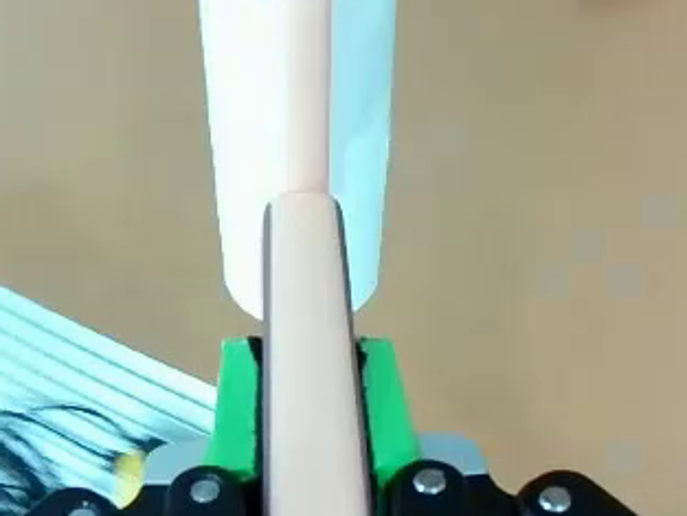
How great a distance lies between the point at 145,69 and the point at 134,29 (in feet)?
0.085

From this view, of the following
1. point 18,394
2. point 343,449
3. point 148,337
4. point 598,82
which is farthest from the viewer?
point 18,394

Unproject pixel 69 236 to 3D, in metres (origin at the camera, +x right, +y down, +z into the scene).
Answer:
(-0.200, -0.015, 0.557)

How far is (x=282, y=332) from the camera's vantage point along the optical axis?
16.3 cm

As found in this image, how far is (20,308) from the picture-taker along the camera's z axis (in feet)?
2.458

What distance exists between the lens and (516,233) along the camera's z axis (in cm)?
43.6

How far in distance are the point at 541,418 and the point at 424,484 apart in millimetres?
379

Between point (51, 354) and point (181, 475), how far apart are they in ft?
2.240

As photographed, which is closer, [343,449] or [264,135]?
[343,449]

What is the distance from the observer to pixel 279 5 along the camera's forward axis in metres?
0.190

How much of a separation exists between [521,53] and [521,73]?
0.010m

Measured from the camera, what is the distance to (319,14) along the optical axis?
192 mm

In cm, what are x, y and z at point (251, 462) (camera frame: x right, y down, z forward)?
(-1.7, 3.7, 14.1)

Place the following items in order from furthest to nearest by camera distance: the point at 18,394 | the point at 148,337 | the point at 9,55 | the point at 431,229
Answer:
the point at 18,394 → the point at 148,337 → the point at 9,55 → the point at 431,229

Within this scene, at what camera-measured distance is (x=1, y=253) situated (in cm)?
59.0

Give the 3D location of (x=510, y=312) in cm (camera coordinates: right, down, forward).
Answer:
(9.8, 3.3, 46.0)

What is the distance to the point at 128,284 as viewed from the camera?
0.554 meters

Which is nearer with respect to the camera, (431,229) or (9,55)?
(431,229)

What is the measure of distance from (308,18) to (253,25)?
0.016 meters

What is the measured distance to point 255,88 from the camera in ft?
0.679

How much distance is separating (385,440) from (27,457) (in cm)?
80.0

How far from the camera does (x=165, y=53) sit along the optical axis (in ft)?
1.541

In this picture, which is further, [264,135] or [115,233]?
[115,233]
